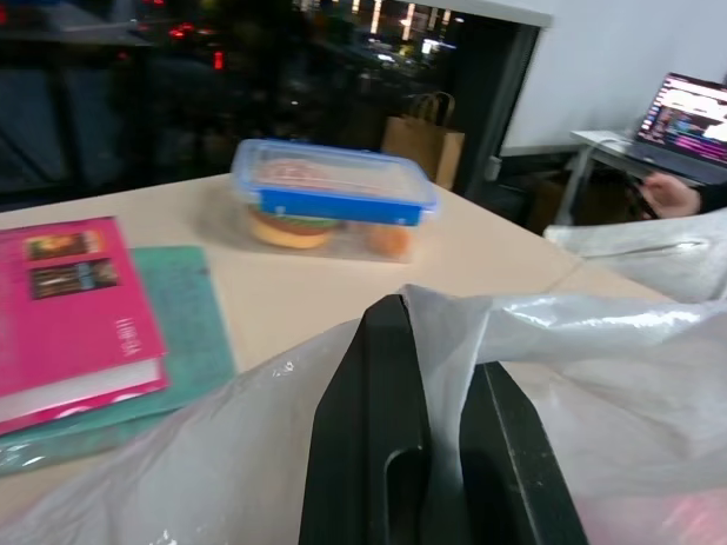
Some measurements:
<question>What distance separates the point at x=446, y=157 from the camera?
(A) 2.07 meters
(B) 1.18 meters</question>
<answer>B</answer>
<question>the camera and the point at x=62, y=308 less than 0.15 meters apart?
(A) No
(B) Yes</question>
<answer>A</answer>
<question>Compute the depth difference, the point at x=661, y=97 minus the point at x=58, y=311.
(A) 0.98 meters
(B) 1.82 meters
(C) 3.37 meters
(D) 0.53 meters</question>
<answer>A</answer>
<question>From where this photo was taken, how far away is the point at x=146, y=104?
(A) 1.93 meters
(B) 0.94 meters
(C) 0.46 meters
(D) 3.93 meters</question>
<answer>B</answer>
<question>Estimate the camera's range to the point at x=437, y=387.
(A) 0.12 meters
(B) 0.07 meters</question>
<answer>B</answer>
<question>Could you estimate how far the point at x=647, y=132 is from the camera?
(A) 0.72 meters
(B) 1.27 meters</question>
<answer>B</answer>
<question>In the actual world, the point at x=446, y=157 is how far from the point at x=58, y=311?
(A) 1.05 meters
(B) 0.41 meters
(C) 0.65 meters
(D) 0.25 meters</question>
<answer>A</answer>
